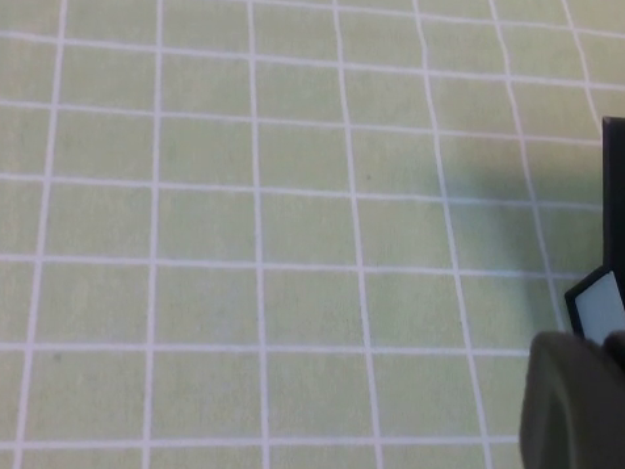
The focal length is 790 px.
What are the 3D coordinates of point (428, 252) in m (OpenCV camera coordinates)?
(0.055, 0.009, 0.377)

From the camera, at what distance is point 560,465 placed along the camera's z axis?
0.100 metres

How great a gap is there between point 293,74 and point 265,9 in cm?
4.4

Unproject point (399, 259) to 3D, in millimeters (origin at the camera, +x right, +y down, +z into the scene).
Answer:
(41, 12, 372)

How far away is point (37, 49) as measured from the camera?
388 mm

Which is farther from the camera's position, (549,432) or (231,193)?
(231,193)

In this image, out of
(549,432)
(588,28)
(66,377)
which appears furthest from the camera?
(588,28)

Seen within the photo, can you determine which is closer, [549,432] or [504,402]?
[549,432]

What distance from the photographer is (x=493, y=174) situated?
40.5cm

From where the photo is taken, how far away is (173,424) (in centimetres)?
31.8

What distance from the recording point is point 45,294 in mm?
332

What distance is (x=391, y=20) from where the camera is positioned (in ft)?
1.445

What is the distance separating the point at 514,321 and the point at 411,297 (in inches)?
1.91

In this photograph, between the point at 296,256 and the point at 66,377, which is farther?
the point at 296,256

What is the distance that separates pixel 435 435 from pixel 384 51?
20.5cm

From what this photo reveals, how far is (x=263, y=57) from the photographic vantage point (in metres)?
0.412

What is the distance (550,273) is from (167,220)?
0.183 meters

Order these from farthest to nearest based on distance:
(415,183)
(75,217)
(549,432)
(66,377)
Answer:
1. (415,183)
2. (75,217)
3. (66,377)
4. (549,432)

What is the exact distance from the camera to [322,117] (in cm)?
40.1

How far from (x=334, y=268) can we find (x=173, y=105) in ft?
0.373

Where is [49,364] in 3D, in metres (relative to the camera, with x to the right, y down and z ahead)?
(-0.106, 0.053, 0.319)

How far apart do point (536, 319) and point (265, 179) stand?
0.466 feet

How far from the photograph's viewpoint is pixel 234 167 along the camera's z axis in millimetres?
378
